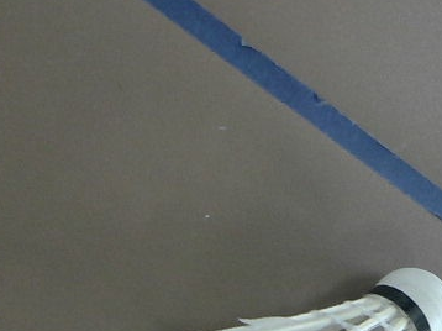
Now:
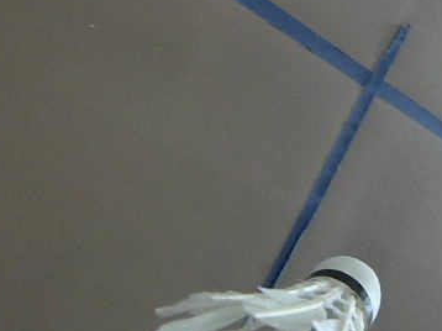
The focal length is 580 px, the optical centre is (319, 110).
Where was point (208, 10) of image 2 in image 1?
[354, 195]
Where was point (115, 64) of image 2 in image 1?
[229, 271]
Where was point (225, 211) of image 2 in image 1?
out of view
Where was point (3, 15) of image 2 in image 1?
[88, 202]
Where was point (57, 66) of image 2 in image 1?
[151, 274]
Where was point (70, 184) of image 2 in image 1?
out of view
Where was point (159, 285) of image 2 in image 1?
out of view
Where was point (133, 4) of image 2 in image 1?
[260, 187]
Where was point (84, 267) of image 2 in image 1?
out of view
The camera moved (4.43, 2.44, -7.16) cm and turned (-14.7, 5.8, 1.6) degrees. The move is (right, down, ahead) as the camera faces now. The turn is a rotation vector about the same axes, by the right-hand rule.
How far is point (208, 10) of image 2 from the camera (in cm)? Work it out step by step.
In image 1: (354, 195)
Lens distortion: small
With the camera's turn undone = (354, 195) rotated by (14.7, -5.8, -1.6) degrees = (295, 45)
Parallax in x = 295 - 208 = 87 px
Pixels from centre = 295 - 319 = -24 px
Depth = (focal length * move right - pixels from centre * move ahead) / parallax = (580 * 4.43 - (-24) * (-7.16)) / 87 = (2569.4 - 171.84) / 87 = 2397.56 / 87 = 27.6 cm
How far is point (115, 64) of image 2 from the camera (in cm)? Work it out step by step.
In image 1: (229, 271)
Lens distortion: small
With the camera's turn undone = (229, 271) rotated by (14.7, -5.8, -1.6) degrees = (174, 123)
Parallax in x = 174 - 115 = 59 px
Pixels from centre = 174 - 319 = -145 px
Depth = (focal length * move right - pixels from centre * move ahead) / parallax = (580 * 4.43 - (-145) * (-7.16)) / 59 = (2569.4 - 1038.2) / 59 = 1531.2 / 59 = 26.0 cm
